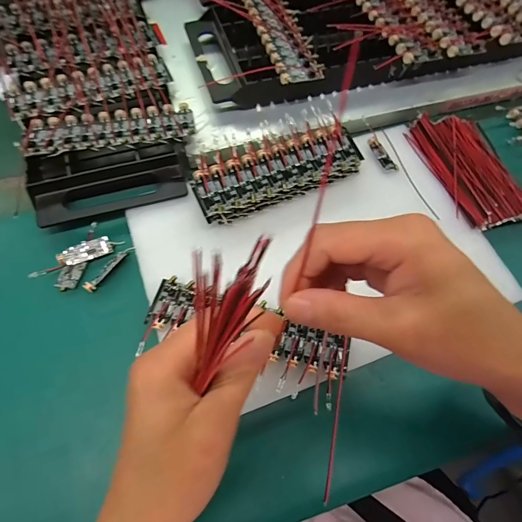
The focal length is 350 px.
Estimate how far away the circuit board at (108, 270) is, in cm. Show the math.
Edge pixels: (86, 290), (133, 247)
Real size ≈ 5.7 cm
Size in pixels = √((133 − 86)² + (290 − 247)²) = 64 px
Distance = focal length × real size / size in pixels = 350 × 5.7 / 64 = 31.2 cm
